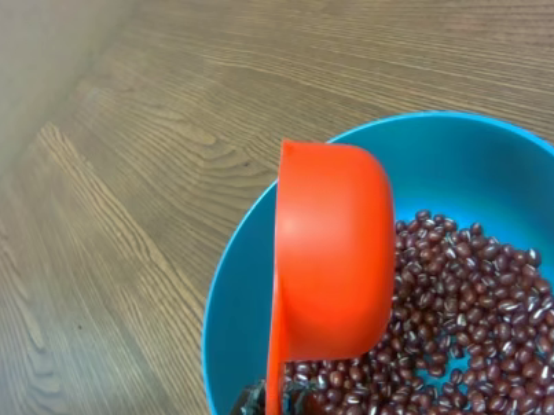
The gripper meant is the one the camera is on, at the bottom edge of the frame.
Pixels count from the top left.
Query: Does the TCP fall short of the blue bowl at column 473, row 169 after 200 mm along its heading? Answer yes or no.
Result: no
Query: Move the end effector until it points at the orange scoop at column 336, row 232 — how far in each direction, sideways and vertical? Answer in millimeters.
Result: right by 11, up by 31
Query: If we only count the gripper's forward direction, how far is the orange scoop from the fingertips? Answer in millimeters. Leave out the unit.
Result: 22
